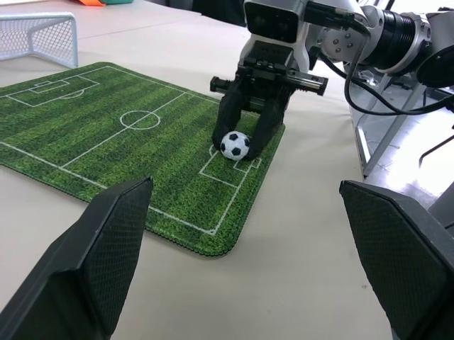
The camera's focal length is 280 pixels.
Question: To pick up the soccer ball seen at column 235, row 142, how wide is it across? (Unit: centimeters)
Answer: About 2.2 cm across.

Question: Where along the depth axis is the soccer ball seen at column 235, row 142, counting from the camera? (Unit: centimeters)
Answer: Estimated at 21.2 cm.

